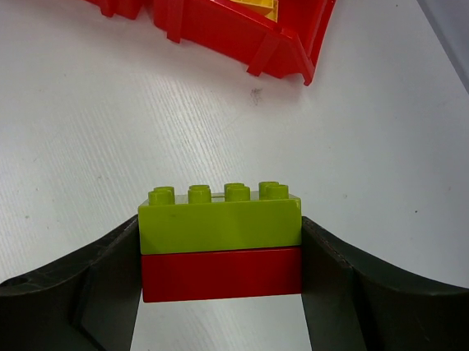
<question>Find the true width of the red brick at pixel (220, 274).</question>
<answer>19 mm</answer>
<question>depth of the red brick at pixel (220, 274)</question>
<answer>125 mm</answer>
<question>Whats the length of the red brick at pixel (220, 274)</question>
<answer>62 mm</answer>
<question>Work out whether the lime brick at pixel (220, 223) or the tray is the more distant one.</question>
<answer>the tray</answer>
